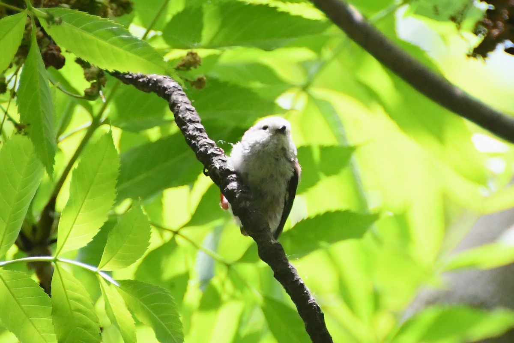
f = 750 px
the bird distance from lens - 39.8 cm.
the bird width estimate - 3.6 cm.
